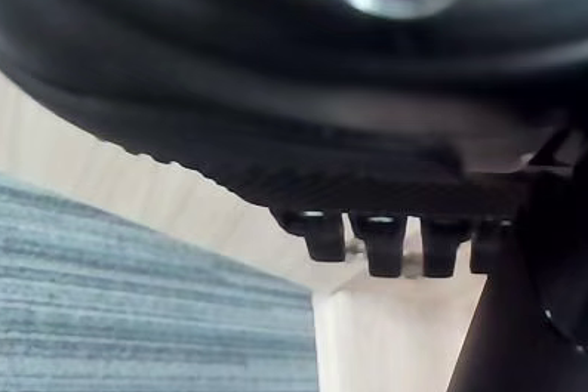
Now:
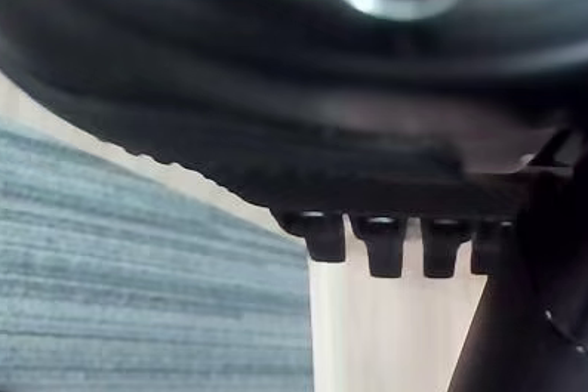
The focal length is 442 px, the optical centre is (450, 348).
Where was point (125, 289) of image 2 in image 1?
[129, 341]
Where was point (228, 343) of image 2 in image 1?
out of view
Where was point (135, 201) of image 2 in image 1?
[139, 253]
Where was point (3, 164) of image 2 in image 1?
[4, 221]
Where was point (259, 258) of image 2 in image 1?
[264, 303]
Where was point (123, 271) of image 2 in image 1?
[127, 323]
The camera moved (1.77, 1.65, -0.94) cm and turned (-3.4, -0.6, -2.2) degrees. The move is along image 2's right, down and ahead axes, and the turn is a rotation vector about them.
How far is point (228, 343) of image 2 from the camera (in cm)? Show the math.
Same point in image 1: out of view, so can't triangulate
Depth ≈ 53.6 cm
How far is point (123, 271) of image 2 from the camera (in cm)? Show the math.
Same point in image 1: (127, 323)
Lens distortion: small
Corrected for the turn = (127, 323) rotated by (3.4, 0.6, 2.2) degrees = (134, 285)
Parallax in y = 285 − 271 = 14 px
Pixels from centre = 285 − 348 = -63 px
Depth = (focal length × move down − pixels from centre × move ahead) / parallax = (442 × 1.65 − (-63) × (-0.94)) / 14 = (729.3 − 59.22) / 14 = 670.08 / 14 = 47.9 cm
